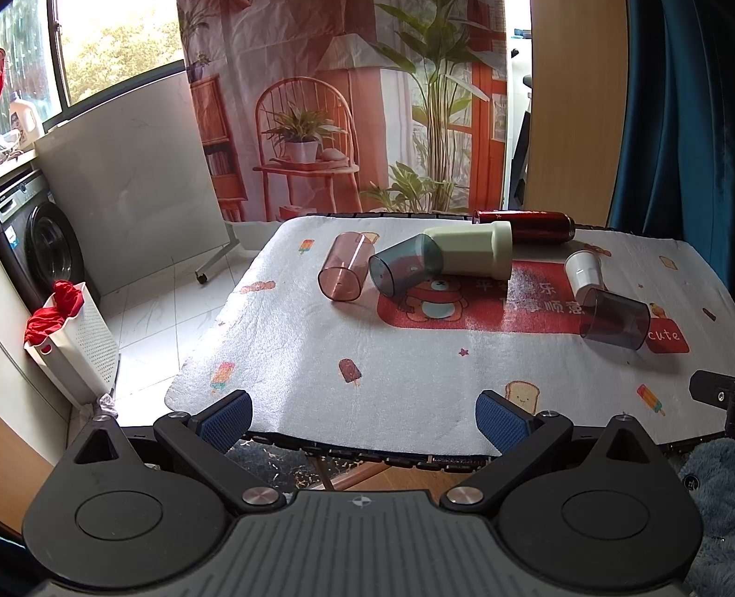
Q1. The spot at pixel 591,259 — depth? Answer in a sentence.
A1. I'd estimate 448 mm.

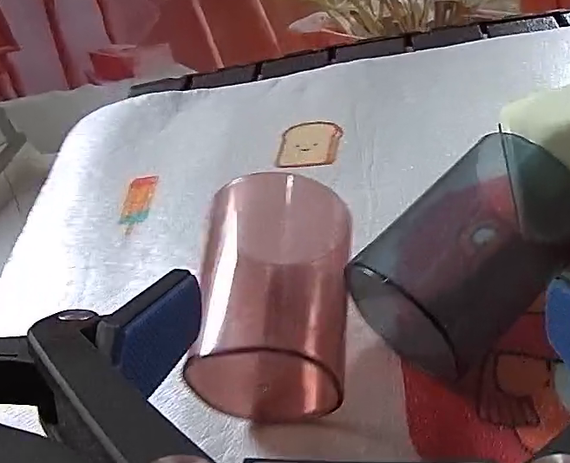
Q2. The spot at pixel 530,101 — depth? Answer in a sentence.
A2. I'd estimate 273 mm.

